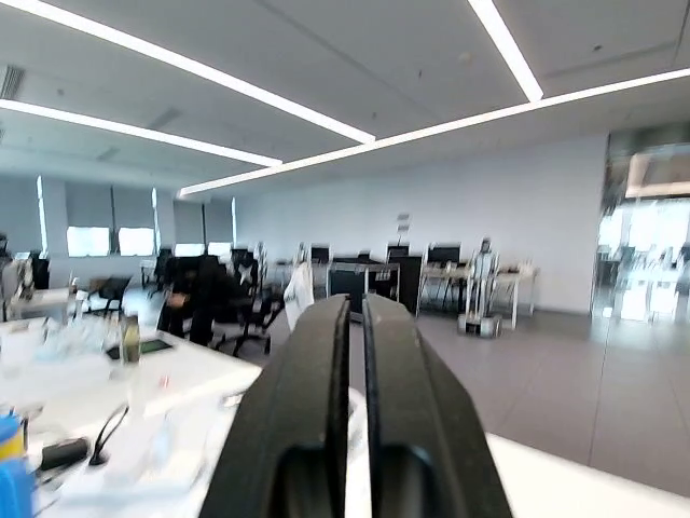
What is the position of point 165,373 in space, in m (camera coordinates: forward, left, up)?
(1.069, 0.610, -0.298)

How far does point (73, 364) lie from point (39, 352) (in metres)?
0.190

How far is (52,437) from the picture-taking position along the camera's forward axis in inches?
28.12

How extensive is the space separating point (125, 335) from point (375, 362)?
1377mm

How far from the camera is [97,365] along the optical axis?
45.53 inches

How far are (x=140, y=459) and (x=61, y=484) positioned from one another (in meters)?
0.143

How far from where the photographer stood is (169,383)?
0.991m

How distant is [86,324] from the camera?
4.676ft

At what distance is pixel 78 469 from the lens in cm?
58.5

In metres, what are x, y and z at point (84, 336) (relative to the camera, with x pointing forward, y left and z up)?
(1.371, 1.122, -0.224)

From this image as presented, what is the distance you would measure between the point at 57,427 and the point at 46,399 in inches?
8.43

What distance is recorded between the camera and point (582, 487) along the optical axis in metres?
0.569

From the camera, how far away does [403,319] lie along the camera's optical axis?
0.246 ft

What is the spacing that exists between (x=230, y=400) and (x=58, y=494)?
37.2 centimetres

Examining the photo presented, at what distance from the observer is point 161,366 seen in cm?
113.7

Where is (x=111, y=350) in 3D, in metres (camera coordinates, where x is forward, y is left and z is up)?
(1.316, 0.967, -0.271)

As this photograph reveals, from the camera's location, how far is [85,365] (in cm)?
115.8
